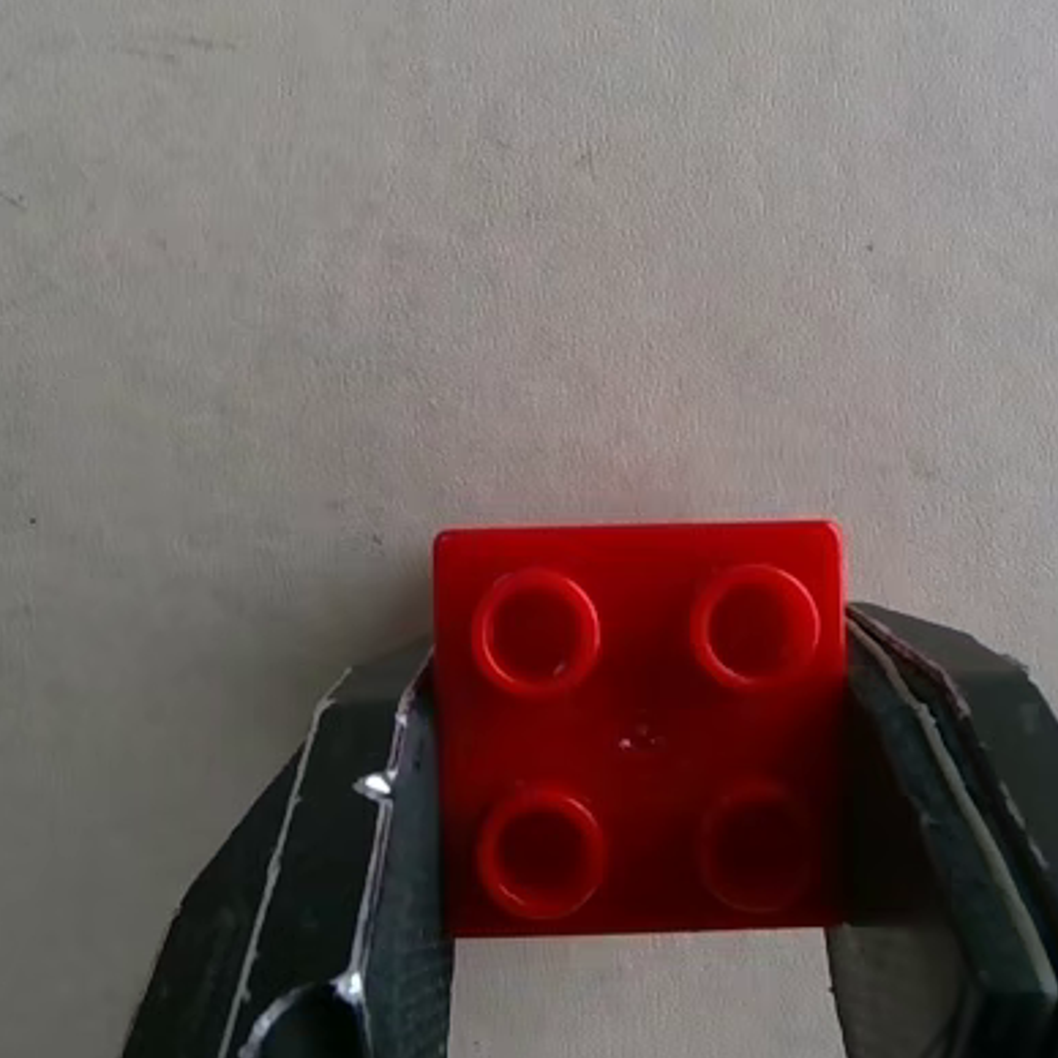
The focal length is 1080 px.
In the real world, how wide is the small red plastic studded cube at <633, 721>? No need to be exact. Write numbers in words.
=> Three centimetres
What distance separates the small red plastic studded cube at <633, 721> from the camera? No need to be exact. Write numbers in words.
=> Eight centimetres
